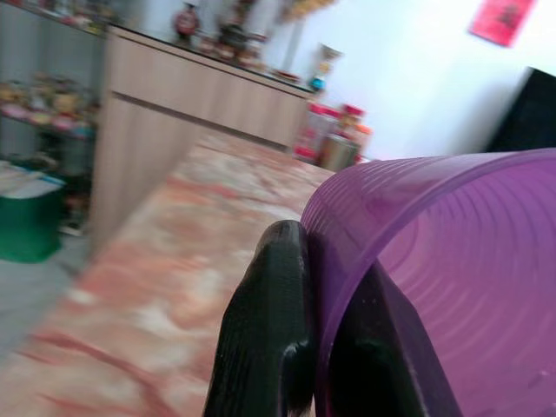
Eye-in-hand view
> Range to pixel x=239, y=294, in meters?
Around 0.068 meters.
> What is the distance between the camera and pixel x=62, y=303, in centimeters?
Around 29.8 centimeters.
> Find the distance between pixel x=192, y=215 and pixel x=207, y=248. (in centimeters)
Around 8.3 centimeters.
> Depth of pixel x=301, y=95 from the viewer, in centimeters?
Around 102.9 centimeters.
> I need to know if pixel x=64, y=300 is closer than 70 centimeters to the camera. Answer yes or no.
Yes.
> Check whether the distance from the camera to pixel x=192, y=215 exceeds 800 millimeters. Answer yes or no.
No.
